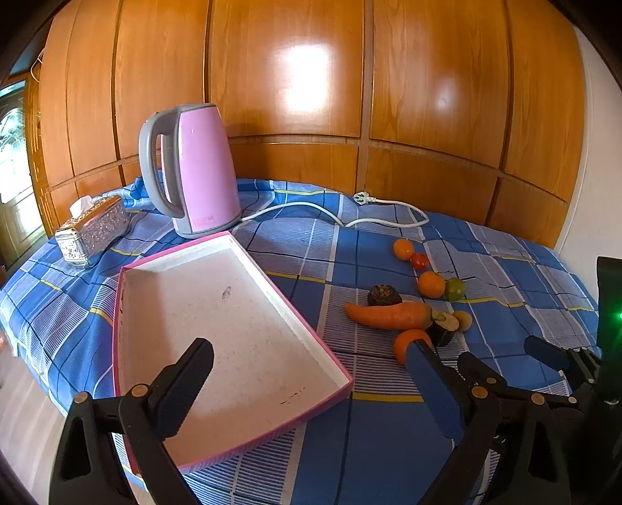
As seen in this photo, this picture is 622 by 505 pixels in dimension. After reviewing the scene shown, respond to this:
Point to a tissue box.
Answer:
(93, 233)

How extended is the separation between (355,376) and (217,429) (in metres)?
0.13

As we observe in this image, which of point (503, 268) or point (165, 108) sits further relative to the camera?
point (165, 108)

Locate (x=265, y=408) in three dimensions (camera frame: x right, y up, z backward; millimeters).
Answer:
(-35, -113, -171)

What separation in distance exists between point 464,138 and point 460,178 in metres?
0.11

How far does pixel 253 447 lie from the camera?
0.14m

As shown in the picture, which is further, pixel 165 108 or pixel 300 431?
pixel 165 108

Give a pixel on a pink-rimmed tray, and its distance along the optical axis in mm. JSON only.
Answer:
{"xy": [327, 355], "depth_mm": 186}

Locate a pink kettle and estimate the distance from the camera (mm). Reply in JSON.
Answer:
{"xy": [198, 171], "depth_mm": 339}

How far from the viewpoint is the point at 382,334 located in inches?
9.67

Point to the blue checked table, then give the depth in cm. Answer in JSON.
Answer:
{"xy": [389, 427], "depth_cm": 15.8}

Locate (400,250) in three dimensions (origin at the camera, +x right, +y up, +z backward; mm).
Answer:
(145, 32, -361)

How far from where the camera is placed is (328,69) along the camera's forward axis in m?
0.38

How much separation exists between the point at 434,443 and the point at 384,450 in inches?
1.80

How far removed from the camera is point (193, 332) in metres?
0.23

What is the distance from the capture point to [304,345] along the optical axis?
0.22 metres

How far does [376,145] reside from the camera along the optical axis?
1.576 feet

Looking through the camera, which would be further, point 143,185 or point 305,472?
point 143,185

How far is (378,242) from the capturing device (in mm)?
400

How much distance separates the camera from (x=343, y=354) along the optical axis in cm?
22.1

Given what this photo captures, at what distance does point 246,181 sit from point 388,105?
0.38 meters
